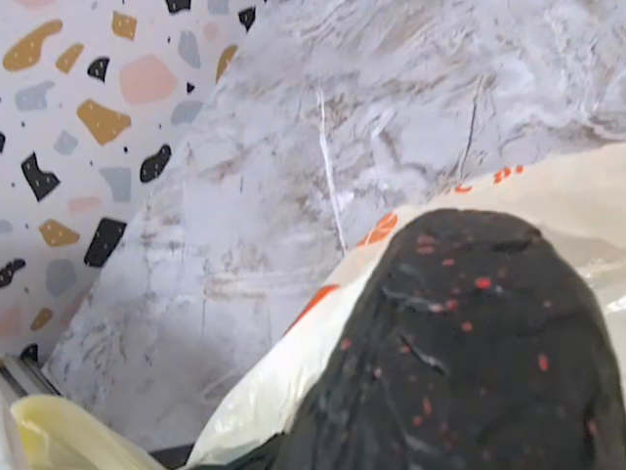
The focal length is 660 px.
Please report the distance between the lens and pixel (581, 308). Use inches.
3.6
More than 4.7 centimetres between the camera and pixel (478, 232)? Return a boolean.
True
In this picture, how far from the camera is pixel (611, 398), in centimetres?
8.5
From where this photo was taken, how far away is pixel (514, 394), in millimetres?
81
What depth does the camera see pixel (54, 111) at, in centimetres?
74.2
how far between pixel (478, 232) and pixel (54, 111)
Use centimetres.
70.6
